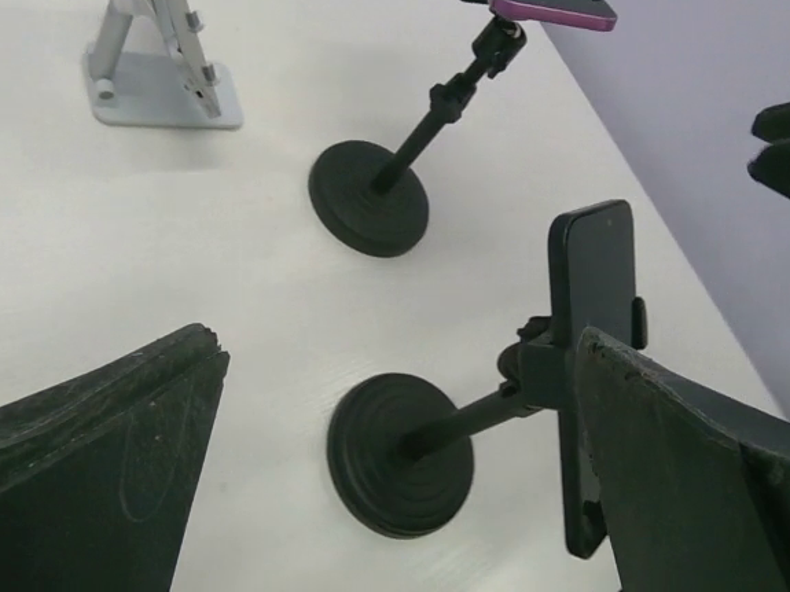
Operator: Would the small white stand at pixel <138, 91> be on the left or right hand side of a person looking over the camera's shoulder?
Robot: left
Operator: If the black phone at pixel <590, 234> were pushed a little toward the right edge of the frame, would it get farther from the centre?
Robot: yes
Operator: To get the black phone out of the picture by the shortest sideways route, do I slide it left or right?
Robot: right
